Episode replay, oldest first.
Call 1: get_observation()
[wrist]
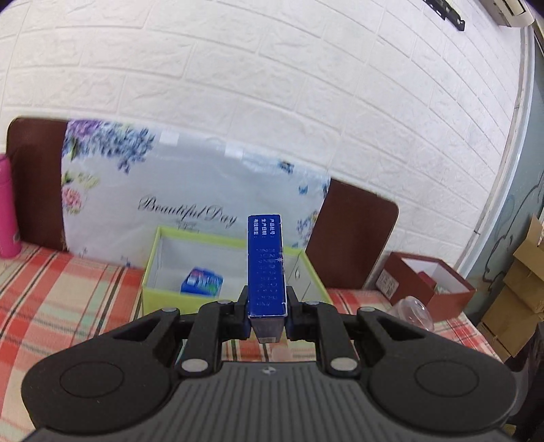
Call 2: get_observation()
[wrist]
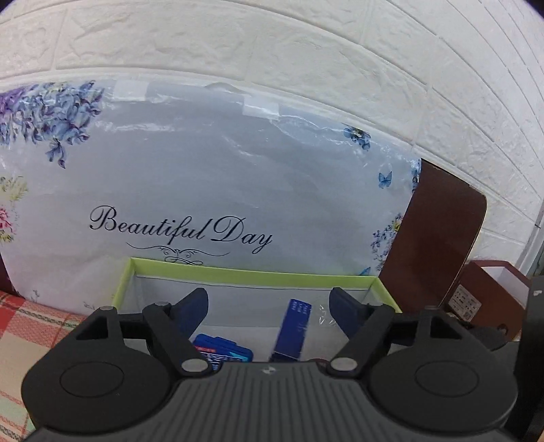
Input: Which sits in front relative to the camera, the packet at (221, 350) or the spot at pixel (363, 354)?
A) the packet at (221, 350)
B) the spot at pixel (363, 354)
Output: B
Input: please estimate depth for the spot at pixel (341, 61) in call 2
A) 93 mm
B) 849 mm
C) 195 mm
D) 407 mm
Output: C
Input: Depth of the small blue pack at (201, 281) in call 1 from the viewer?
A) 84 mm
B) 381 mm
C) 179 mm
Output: B
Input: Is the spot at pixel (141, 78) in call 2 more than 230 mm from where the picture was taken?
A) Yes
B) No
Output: B
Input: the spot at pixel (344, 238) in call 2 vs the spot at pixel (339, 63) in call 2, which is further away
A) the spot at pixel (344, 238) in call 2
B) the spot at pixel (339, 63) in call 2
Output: A
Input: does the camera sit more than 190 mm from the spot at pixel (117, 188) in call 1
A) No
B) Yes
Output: B
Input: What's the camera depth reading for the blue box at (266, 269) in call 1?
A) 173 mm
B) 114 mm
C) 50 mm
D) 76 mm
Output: B
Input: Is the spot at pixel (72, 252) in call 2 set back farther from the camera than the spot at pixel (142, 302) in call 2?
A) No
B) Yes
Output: A
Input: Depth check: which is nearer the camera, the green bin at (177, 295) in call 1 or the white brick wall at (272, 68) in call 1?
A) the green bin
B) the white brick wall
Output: A
